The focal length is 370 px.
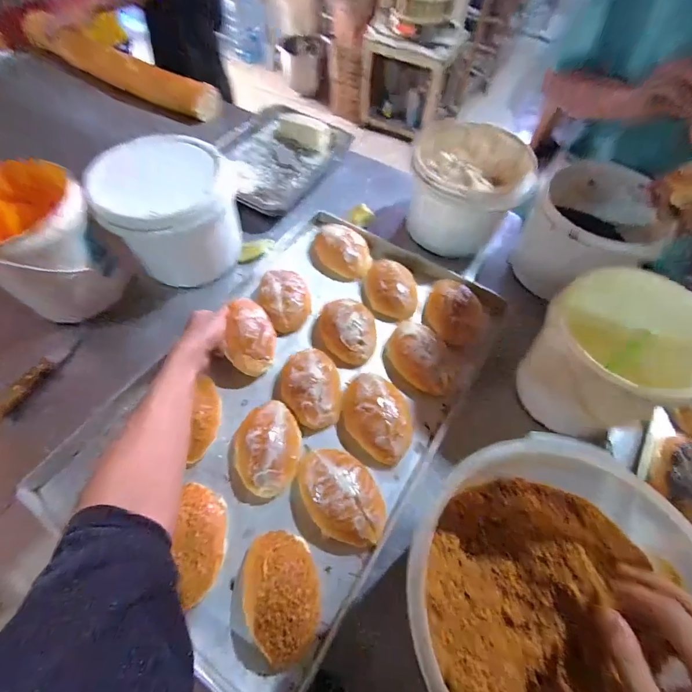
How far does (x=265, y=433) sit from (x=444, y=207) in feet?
1.680

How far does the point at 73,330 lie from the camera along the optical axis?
24.72 inches

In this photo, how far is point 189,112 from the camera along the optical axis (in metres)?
1.017

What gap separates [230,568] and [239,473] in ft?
0.401

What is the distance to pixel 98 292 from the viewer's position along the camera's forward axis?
2.151ft

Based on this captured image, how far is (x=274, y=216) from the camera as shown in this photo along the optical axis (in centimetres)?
81.5

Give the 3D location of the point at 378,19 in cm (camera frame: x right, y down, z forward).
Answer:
(18.0, -179.1, 202.8)

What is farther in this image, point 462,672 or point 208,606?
point 208,606

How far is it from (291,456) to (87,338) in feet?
1.378

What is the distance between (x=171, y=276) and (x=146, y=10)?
123.6 cm

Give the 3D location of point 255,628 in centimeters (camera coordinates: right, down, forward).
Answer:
(-10.3, 32.2, 42.0)

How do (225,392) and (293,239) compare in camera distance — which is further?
(293,239)

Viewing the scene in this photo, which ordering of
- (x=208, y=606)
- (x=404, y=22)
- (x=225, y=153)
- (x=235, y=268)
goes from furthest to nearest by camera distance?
(x=404, y=22), (x=225, y=153), (x=235, y=268), (x=208, y=606)

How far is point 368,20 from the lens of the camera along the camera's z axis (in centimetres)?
205.4

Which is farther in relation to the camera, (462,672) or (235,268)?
(235,268)

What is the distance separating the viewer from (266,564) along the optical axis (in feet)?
1.442

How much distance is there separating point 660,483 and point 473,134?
2.286 ft

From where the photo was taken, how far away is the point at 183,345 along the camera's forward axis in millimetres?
473

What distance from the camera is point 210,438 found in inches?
21.43

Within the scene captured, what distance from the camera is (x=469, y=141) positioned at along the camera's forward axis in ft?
2.523

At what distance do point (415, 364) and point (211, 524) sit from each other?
0.368 m

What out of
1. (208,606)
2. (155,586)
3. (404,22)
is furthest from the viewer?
(404,22)

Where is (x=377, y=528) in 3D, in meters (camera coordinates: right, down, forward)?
(0.041, 0.240, 0.485)
